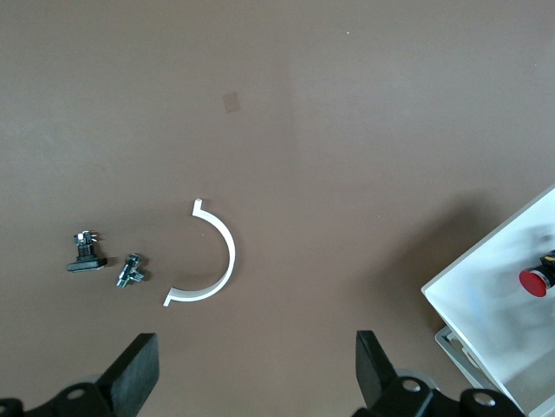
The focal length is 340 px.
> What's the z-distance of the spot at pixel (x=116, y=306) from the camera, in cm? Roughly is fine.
59 cm
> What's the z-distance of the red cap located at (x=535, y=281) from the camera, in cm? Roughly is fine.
45 cm
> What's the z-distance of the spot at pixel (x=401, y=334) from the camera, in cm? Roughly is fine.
64 cm
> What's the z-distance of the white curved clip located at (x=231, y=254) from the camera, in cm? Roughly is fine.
58 cm
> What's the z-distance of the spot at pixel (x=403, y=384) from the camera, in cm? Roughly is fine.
11 cm
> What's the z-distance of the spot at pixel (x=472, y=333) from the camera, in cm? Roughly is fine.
50 cm
